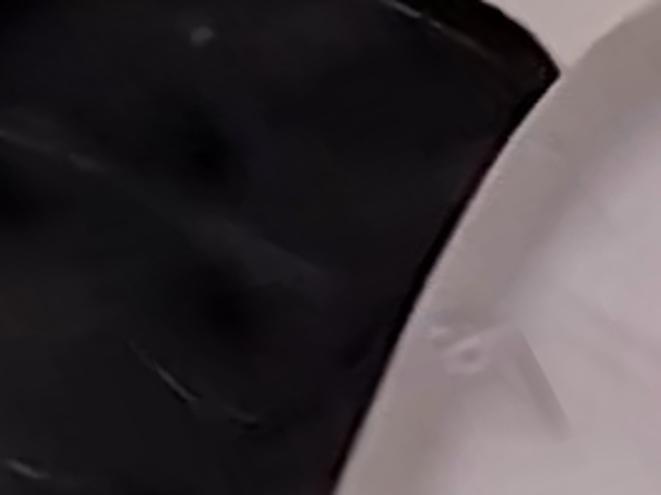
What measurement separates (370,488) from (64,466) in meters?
0.118

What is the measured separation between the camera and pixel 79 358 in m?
0.472

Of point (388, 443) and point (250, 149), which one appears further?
point (250, 149)

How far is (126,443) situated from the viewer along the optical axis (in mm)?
451

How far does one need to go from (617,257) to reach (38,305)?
186mm

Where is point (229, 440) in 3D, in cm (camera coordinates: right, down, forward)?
(-2.4, 4.8, 45.3)

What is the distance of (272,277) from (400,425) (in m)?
0.138

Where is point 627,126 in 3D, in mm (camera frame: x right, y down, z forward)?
(56, -23, 336)

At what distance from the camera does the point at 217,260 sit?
489 millimetres

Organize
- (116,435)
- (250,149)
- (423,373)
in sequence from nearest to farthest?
(423,373)
(116,435)
(250,149)

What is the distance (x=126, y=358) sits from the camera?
0.470 m

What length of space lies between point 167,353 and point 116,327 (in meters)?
0.015

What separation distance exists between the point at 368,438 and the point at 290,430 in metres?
0.097

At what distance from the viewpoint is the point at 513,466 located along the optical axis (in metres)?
0.346

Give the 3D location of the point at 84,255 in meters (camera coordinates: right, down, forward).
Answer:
(-0.064, 0.002, 0.492)

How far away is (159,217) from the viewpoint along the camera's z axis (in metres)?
0.499

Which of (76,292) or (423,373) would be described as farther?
(76,292)

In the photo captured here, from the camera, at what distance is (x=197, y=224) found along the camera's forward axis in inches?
19.53

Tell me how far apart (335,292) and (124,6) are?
133 mm

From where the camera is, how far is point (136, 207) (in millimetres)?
501

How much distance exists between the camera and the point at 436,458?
0.350 m

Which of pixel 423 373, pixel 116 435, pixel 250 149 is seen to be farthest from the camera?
pixel 250 149
